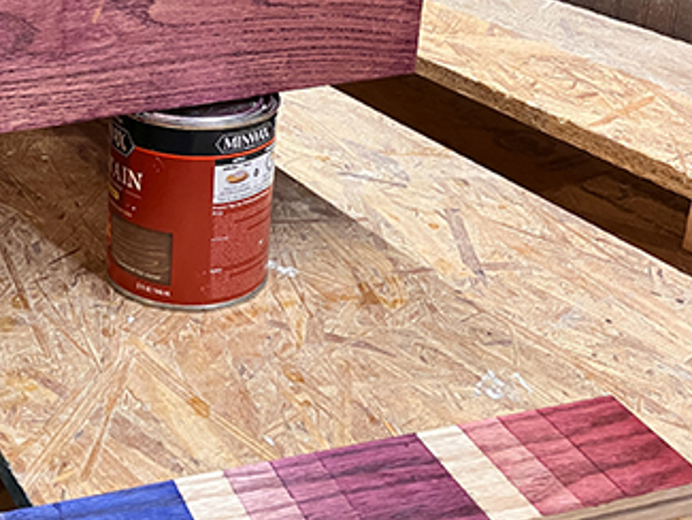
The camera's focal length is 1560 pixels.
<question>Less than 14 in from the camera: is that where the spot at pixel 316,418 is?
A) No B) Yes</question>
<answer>A</answer>
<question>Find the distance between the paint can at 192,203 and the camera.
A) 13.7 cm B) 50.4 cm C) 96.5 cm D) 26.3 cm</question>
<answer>C</answer>
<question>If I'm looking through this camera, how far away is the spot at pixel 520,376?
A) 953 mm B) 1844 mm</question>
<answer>A</answer>
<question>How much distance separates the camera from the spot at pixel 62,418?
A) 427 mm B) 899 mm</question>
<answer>B</answer>
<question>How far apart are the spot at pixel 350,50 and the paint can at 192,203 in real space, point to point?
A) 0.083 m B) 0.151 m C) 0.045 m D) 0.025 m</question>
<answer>B</answer>
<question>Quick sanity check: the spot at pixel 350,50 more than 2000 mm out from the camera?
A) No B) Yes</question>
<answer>A</answer>
